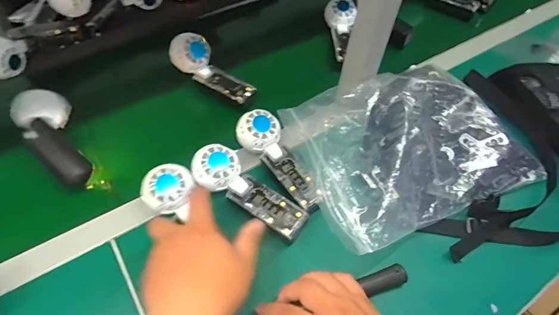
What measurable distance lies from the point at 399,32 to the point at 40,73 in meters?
0.680

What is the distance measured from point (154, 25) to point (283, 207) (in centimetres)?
51.5

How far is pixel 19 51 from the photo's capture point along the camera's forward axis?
575 millimetres

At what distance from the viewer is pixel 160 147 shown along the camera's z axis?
60.5 centimetres

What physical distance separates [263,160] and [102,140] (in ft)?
0.939

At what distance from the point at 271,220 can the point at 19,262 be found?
11.60 inches

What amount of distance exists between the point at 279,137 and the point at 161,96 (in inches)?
9.04

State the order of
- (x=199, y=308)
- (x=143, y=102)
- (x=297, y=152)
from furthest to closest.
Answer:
1. (x=143, y=102)
2. (x=297, y=152)
3. (x=199, y=308)

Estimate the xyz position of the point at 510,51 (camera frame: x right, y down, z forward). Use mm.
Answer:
(493, -227, 735)

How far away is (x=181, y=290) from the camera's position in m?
0.305

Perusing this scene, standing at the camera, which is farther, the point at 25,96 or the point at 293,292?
the point at 25,96

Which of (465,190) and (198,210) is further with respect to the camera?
(465,190)

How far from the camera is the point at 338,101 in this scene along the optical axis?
52.5 cm

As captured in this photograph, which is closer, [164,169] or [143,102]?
[164,169]

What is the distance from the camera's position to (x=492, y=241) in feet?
1.529

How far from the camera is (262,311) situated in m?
0.380

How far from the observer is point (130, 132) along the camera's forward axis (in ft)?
1.930

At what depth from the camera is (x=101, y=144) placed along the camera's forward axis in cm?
57.4

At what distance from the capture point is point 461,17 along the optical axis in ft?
2.521

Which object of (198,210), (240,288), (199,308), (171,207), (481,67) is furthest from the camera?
(481,67)

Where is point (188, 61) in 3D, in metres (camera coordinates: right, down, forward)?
(-0.151, -0.158, 0.570)

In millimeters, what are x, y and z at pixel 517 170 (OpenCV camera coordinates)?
(359, 20, 519)

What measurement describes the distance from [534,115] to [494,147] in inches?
4.36
